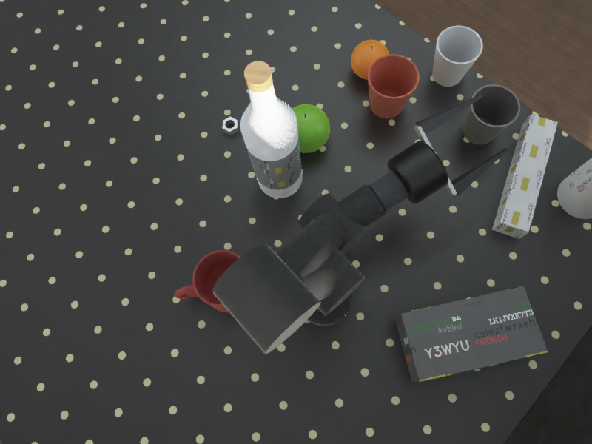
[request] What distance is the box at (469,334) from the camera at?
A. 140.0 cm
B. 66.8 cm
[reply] B. 66.8 cm
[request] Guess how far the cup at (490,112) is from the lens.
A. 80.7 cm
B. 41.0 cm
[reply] A. 80.7 cm
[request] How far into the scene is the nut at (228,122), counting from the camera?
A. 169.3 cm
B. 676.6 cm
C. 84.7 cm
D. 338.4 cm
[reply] C. 84.7 cm
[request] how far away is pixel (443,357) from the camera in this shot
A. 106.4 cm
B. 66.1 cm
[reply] B. 66.1 cm
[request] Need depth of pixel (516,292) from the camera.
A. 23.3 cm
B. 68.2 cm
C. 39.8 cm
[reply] B. 68.2 cm
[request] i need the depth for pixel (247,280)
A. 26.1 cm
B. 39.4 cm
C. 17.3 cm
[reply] B. 39.4 cm
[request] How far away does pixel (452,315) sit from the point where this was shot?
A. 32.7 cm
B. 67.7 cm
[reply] B. 67.7 cm
